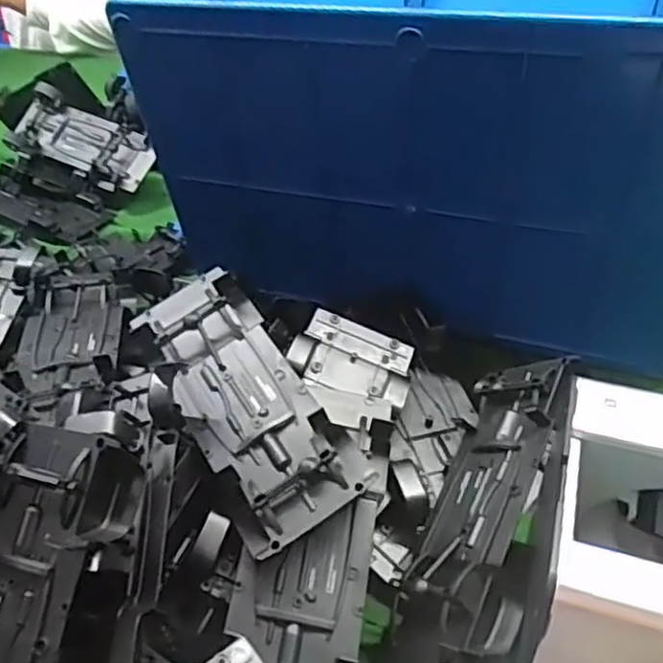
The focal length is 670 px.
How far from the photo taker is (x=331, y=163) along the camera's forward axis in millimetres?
479

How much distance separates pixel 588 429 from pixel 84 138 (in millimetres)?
683

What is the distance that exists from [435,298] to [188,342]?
7.93 inches

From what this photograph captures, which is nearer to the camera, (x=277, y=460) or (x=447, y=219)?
(x=277, y=460)

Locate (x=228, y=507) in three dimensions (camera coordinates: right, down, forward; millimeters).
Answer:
(-58, 99, 375)

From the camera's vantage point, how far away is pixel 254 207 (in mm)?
537

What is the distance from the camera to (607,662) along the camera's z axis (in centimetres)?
27.9

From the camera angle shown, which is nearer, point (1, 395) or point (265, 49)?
point (1, 395)

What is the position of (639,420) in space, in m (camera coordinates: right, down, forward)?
(0.139, 0.040, 0.309)

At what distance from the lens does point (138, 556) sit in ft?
1.03

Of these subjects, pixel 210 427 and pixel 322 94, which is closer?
pixel 210 427

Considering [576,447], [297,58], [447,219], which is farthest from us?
[447,219]

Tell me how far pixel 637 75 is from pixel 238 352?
0.28m

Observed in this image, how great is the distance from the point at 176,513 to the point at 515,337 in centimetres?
30.1

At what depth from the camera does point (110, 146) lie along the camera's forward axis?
77.2 cm

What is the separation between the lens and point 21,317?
48.9cm

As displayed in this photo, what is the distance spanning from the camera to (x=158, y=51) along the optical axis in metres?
0.43

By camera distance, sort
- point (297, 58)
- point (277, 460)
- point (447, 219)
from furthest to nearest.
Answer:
1. point (447, 219)
2. point (297, 58)
3. point (277, 460)

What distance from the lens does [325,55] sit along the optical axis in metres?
0.42

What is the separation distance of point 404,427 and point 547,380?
10.1 centimetres

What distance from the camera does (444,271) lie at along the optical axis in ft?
1.70

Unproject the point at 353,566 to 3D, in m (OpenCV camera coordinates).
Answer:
(0.012, 0.125, 0.360)

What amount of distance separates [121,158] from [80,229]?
10.5cm
